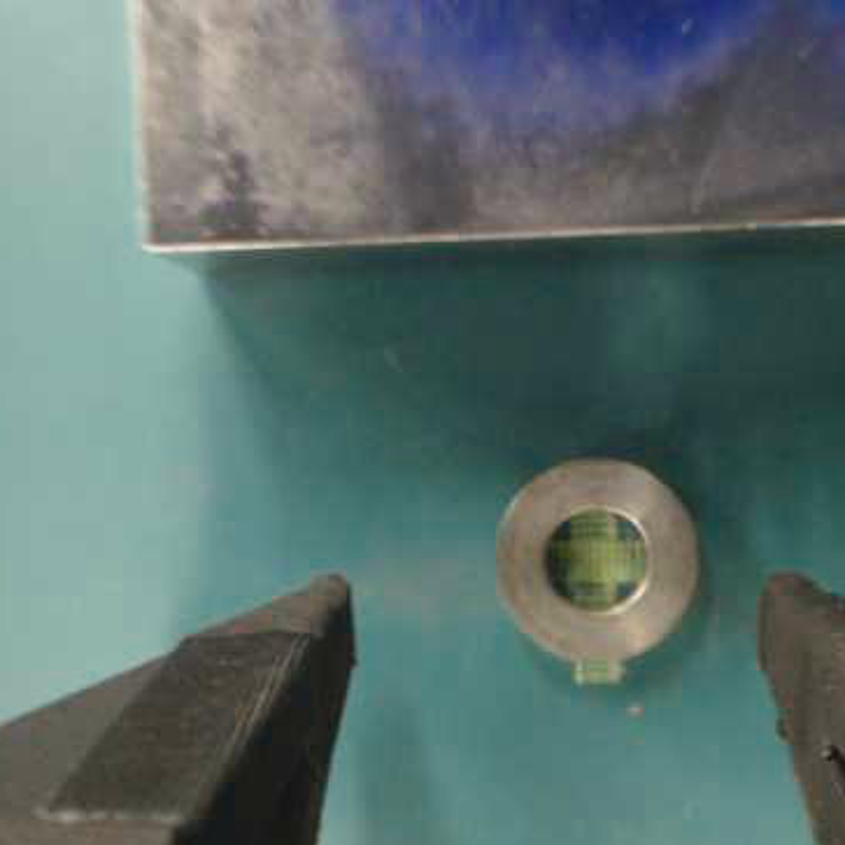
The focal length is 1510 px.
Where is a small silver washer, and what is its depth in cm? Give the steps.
Pixel: (594, 559)
Endpoints: (598, 459), (598, 659)
Size in the image = 659 - 459 = 200 px
True size ~ 2.3 cm
Depth = focal length * true size / size in the image = 1510 * 2.3 / 200 = 17.4 cm
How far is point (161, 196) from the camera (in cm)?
15.1
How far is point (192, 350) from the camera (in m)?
0.178
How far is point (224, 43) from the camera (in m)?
0.150
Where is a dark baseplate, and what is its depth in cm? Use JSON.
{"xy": [683, 115], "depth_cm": 15.1}
